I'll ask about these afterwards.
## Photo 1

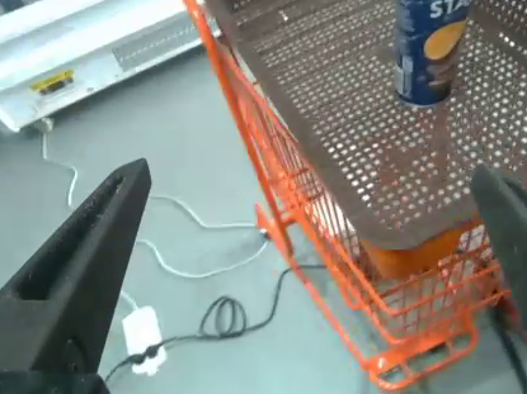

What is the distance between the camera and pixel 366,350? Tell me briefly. Pixel 366,350 lies at roughly 99.5 cm from the camera.
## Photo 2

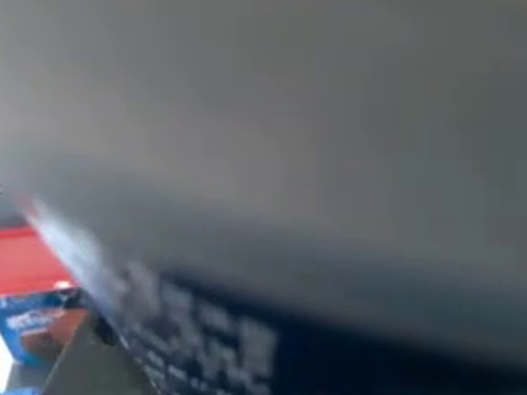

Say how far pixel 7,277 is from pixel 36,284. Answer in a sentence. In the real scene, pixel 7,277 and pixel 36,284 are separated by 1.6 cm, point to point.
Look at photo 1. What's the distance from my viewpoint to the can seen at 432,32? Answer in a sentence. Relative to the camera, the can seen at 432,32 sits at a depth of 38.0 cm.
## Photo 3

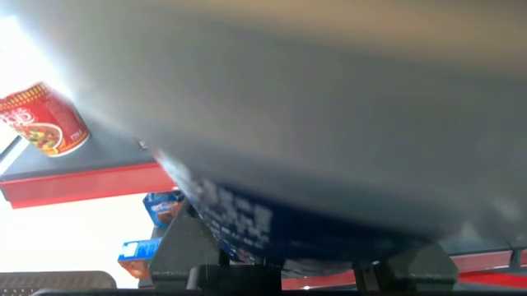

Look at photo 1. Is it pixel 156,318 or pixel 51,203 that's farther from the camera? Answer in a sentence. Of pixel 156,318 and pixel 51,203, the more distant from the viewpoint is pixel 51,203.
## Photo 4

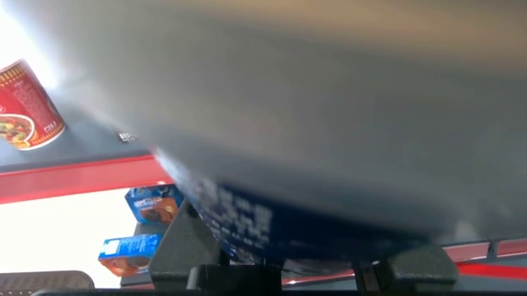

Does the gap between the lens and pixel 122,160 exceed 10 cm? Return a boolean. true
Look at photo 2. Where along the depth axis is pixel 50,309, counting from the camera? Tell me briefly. Pixel 50,309 lies at roughly 59.6 cm from the camera.
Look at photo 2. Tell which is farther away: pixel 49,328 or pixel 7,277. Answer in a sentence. Looking at pixel 49,328 and pixel 7,277, the one further back is pixel 49,328.
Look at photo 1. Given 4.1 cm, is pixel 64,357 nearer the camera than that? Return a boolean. false
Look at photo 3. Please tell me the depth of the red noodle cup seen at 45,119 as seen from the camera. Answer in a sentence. The estimated depth of the red noodle cup seen at 45,119 from the camera is 31.8 cm.
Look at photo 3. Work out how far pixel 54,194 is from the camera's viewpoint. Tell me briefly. The z-distance from the camera to pixel 54,194 is 34.6 cm.
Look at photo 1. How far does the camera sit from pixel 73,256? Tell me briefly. Pixel 73,256 lies at roughly 9.5 cm from the camera.
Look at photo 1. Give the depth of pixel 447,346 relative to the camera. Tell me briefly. The camera is separated from pixel 447,346 by 98.4 cm.
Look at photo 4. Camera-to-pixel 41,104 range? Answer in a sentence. The estimated depth of pixel 41,104 from the camera is 31.6 cm.
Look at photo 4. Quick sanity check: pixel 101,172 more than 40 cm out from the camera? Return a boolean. false
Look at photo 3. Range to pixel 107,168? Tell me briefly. Along the camera's viewing axis, pixel 107,168 is 33.5 cm out.
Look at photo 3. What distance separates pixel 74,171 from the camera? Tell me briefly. The camera is separated from pixel 74,171 by 33.6 cm.
